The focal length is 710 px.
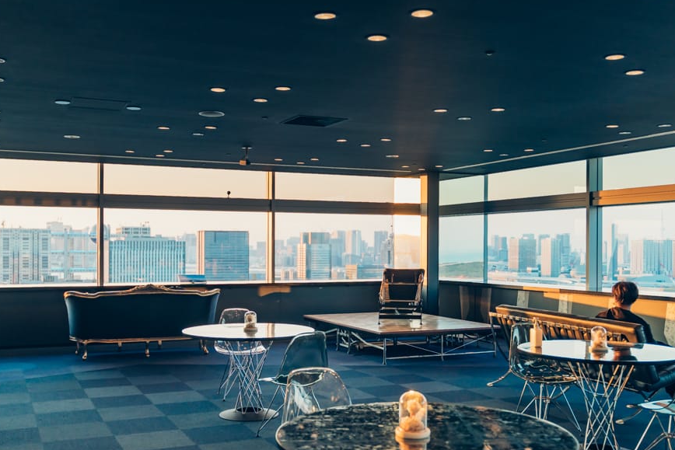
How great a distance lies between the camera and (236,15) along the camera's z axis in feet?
14.4

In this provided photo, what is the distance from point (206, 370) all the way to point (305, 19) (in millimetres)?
5514

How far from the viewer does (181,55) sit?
525cm

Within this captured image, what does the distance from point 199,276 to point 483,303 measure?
4871mm

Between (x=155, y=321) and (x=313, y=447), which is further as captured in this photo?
(x=155, y=321)

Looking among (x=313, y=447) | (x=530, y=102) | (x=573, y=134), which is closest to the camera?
(x=313, y=447)

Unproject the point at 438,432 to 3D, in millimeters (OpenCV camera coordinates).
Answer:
(400, 820, 2789)

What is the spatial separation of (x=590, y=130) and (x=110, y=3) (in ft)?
20.1

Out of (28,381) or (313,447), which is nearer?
(313,447)

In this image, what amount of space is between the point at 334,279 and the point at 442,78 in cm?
725

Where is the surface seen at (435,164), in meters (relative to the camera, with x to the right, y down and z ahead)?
(1.63, -1.00, 11.89)

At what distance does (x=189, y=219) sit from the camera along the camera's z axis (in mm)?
11886

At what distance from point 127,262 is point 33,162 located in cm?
207

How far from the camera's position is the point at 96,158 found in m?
10.9

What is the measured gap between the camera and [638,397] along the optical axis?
24.4ft

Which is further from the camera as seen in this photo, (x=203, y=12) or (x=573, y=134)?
(x=573, y=134)

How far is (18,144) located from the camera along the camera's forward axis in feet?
31.6

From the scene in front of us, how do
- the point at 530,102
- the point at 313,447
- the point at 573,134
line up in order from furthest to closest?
the point at 573,134 → the point at 530,102 → the point at 313,447

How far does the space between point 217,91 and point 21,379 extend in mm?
4275

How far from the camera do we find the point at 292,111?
738cm

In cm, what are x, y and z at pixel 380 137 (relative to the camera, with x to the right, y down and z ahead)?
(54, -110, 908)

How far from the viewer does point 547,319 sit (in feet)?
23.2

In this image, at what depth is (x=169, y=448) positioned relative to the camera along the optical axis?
17.3 feet
